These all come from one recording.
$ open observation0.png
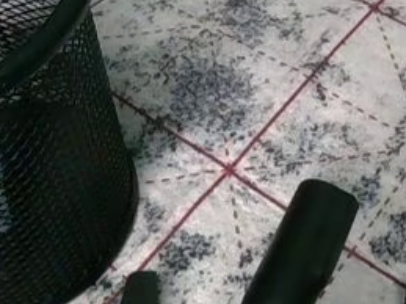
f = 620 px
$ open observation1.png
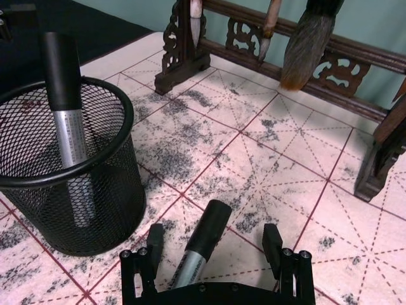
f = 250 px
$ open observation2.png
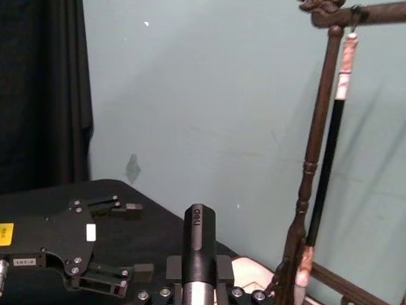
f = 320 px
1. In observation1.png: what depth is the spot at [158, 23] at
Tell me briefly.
Its depth is about 17.1 inches.
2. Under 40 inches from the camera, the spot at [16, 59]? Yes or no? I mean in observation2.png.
yes
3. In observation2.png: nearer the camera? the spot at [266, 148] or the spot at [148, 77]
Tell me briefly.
The spot at [266, 148] is nearer the lens.
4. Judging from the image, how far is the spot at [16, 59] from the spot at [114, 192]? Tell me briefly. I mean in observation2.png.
~16.7 inches
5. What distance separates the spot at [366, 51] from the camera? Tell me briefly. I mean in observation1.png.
Around 7.8 inches.
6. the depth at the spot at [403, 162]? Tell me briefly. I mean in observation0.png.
8.3 inches or so.
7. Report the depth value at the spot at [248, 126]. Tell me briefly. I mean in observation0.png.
Its depth is about 8.8 inches.
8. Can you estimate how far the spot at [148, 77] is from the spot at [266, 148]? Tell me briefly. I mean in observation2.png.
Best guess: 12.6 inches.
